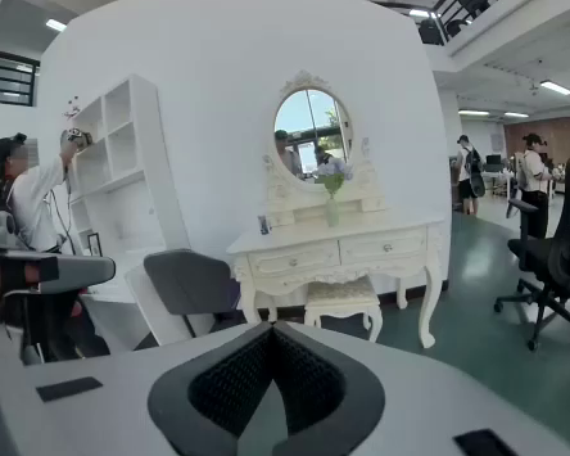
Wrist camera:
How far away from the viewer does the point at (222, 53) sit, in m? No need to be exact. Return JSON.
Answer: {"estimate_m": 1.0}
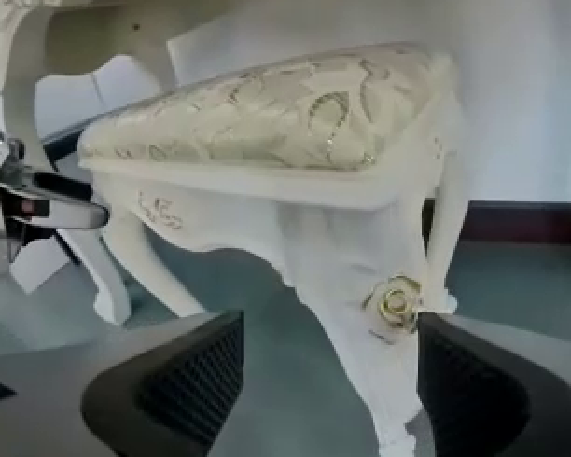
How far away from the viewer does the point at (135, 47) sit, in m? No need to be exact. Return JSON.
Answer: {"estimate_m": 0.5}
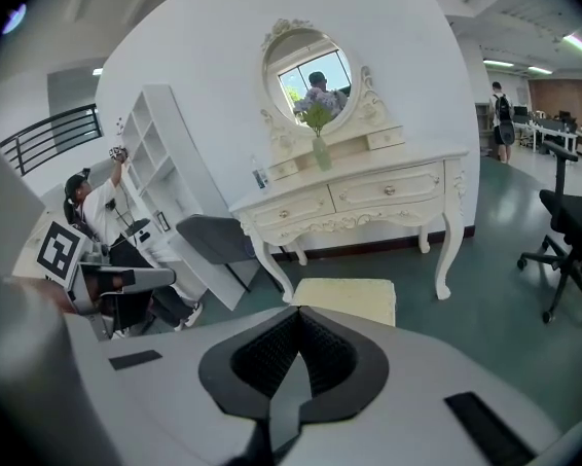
How far away from the viewer does the point at (348, 245) sit, in m? No need to be exact. Return JSON.
Answer: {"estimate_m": 1.1}
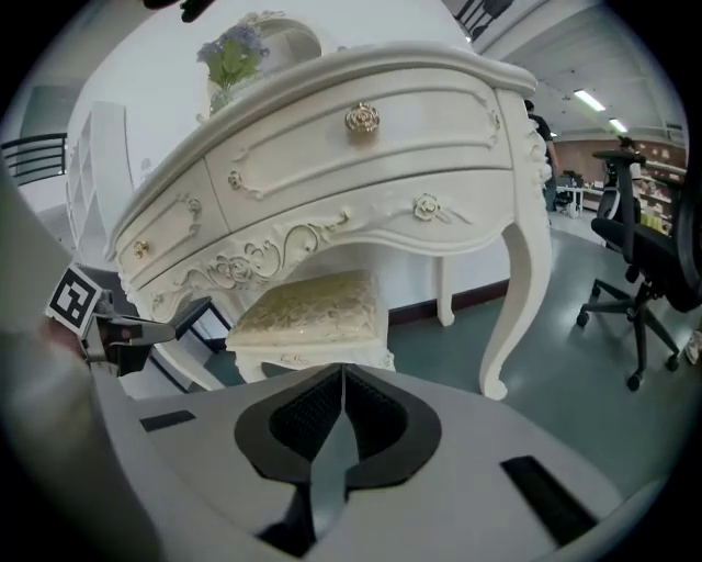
How far away from the viewer does the point at (324, 336) sit, in m? No need to be exact. Return JSON.
Answer: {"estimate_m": 0.3}
